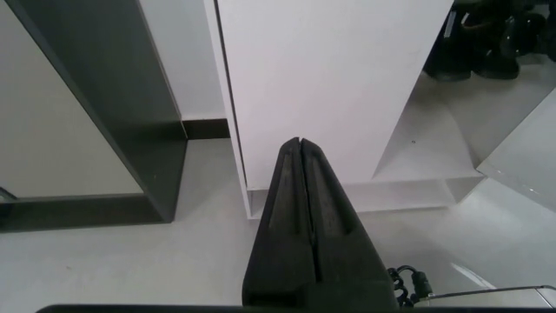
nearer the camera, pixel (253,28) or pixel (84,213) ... pixel (253,28)
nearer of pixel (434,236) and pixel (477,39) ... pixel (477,39)
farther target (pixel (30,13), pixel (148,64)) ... pixel (148,64)
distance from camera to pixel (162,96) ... 61.4 cm
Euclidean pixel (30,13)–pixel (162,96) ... 33.6 cm
